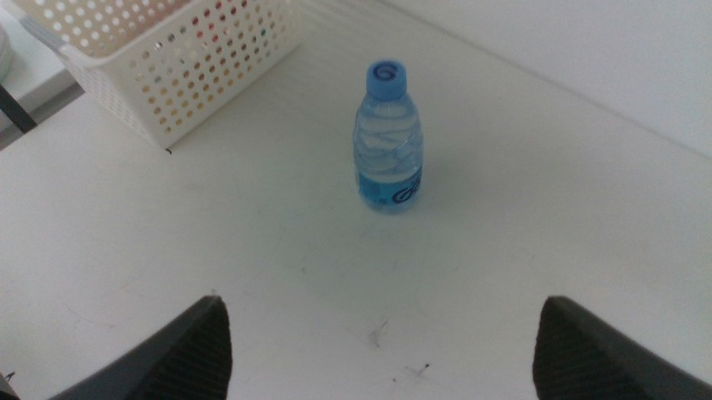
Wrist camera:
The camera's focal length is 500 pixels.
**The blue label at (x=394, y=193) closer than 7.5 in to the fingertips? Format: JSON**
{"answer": false}

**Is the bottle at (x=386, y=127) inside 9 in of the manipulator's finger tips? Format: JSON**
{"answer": false}

